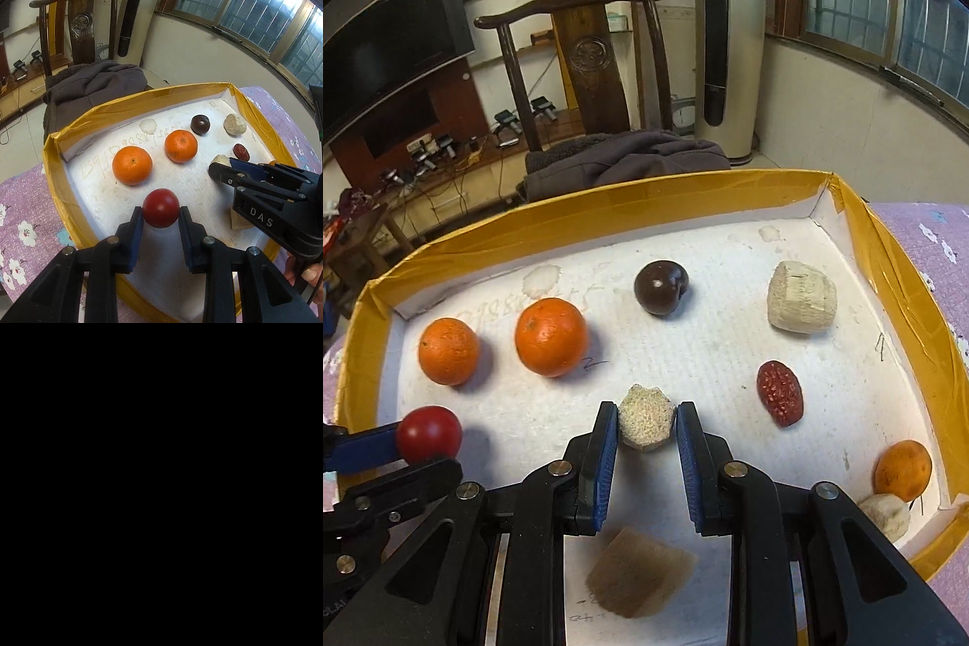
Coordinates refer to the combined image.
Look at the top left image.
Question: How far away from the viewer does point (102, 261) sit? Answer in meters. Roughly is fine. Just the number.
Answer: 0.06

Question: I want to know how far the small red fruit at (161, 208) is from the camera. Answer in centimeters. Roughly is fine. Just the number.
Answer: 10

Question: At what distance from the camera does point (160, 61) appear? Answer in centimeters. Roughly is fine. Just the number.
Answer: 154

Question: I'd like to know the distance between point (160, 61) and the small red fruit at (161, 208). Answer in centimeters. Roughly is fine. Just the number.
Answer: 189

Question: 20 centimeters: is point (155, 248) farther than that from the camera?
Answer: No

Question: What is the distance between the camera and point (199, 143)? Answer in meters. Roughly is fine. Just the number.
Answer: 0.20

